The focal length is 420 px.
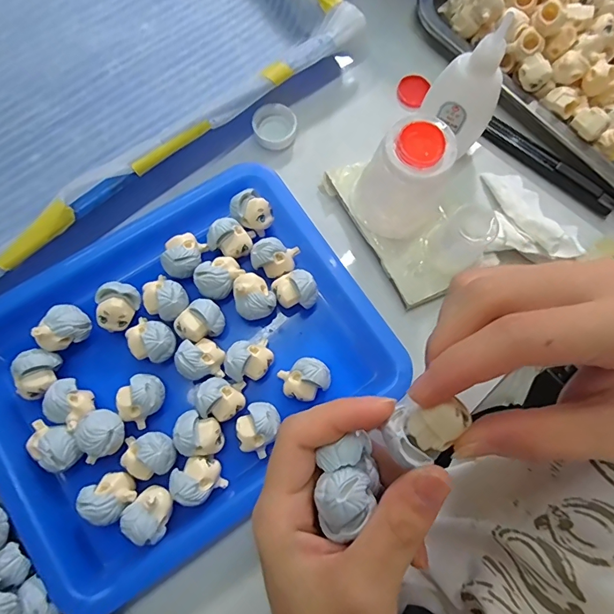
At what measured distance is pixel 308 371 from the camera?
9.28 inches

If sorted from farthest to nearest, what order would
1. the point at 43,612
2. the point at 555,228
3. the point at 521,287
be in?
1. the point at 555,228
2. the point at 43,612
3. the point at 521,287

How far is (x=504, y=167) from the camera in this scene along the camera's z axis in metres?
0.304

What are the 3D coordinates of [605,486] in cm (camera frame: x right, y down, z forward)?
(13.7, 8.2, 19.2)

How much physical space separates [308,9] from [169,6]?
0.355 feet

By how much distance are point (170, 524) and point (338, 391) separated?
11.6cm

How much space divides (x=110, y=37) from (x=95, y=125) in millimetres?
71

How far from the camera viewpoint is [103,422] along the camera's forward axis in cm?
22.4

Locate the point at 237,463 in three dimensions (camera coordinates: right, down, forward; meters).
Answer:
(-0.040, 0.090, 0.241)

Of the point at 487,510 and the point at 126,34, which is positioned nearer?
the point at 487,510

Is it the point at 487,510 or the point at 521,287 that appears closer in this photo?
the point at 521,287

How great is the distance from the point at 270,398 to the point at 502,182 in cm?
21.7

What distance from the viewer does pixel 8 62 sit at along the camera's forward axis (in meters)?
0.296

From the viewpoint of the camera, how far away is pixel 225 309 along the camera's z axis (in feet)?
0.880

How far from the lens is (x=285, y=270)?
0.259 meters

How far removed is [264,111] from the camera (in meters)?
0.296

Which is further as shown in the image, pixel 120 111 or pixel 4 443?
pixel 120 111

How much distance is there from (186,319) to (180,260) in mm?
36

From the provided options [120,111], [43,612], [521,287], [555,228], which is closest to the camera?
[521,287]

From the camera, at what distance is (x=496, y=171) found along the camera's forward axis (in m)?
0.302

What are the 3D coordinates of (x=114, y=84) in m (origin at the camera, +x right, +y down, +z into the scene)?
(-0.137, -0.158, 0.298)

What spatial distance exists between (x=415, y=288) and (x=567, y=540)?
0.490ft

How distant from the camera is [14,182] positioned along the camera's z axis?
28.1 cm
